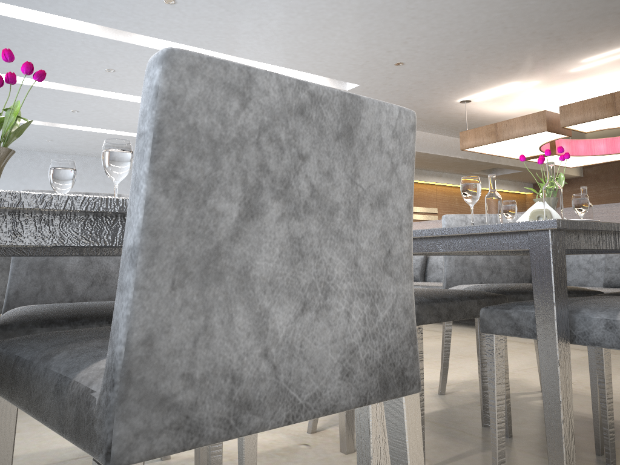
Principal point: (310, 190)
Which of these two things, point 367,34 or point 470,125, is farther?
point 470,125

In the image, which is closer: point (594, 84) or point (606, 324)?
point (606, 324)

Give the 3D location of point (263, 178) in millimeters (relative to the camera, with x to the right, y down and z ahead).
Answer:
(-49, -12, 569)

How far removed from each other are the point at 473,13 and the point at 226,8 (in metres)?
1.94

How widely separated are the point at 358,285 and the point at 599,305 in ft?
2.42

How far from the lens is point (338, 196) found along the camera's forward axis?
25.1 inches

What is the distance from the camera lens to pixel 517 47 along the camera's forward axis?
194 inches

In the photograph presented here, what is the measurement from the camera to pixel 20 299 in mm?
1369

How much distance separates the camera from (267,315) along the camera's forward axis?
57cm

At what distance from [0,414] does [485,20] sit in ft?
14.5

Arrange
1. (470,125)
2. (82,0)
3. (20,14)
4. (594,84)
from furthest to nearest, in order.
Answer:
(470,125) → (594,84) → (20,14) → (82,0)

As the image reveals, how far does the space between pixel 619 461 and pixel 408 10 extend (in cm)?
345

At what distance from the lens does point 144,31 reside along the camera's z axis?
4510 mm

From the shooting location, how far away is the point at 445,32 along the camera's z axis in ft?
15.1

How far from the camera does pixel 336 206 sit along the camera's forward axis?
0.64 meters

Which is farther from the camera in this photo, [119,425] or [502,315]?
[502,315]

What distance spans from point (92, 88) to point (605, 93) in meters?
5.92

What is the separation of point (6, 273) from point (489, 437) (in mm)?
1783

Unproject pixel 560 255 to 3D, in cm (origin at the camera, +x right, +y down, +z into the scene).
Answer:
(51, 13, 108)

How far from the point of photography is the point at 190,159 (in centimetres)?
52

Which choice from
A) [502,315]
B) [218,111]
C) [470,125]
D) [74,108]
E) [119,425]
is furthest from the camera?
[470,125]

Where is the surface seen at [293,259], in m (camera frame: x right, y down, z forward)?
(-0.02, 0.08, 0.59)

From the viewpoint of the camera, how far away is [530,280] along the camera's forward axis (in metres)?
2.30
